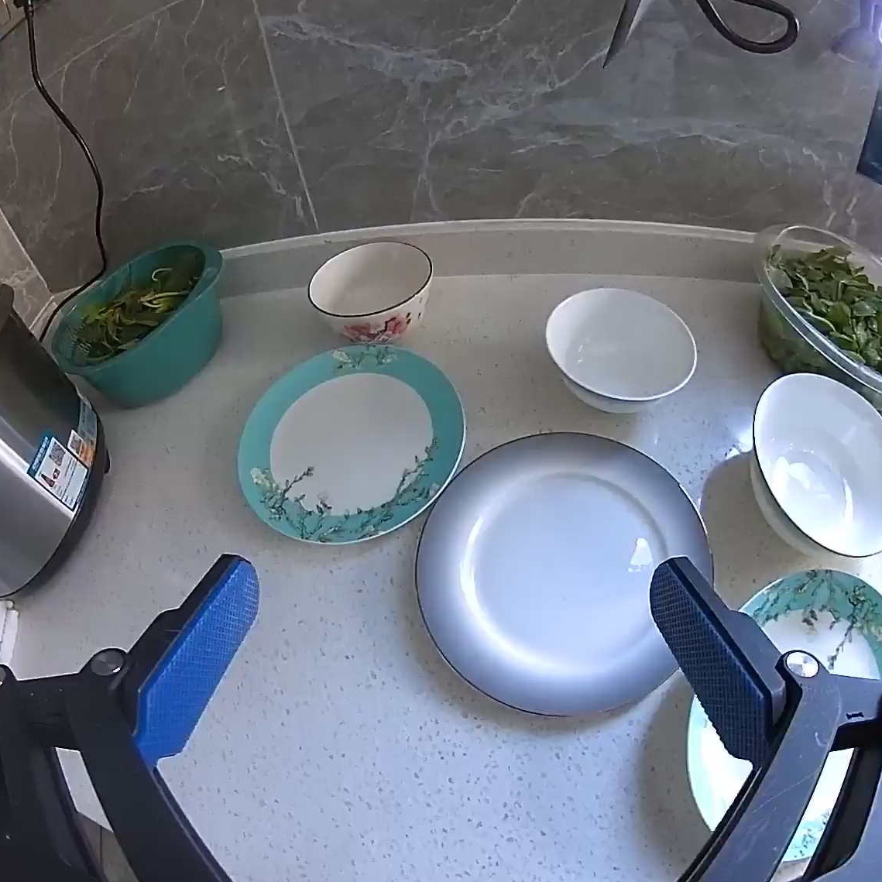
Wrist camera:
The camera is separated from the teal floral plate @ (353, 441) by 0.404 m.
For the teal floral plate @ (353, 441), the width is 0.199 m.
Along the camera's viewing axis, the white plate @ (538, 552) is 0.337 m out.
